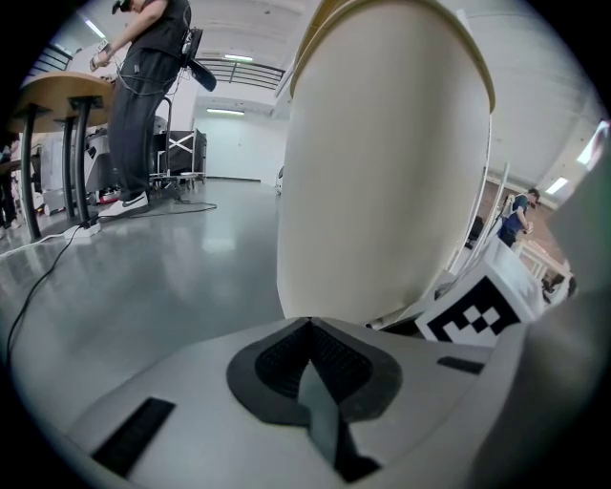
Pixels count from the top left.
The distance between the camera and the surface at (270,149) comes out to 3728 millimetres.
The distance between the camera and the surface at (280,342) comes out to 67 millimetres.
The distance between the camera and the surface at (341,373) comes out to 63 millimetres.
The distance between the camera and the surface at (208,329) comes out to 173 millimetres.
The distance between the camera and the surface at (191,169) comes out to 1410 millimetres.
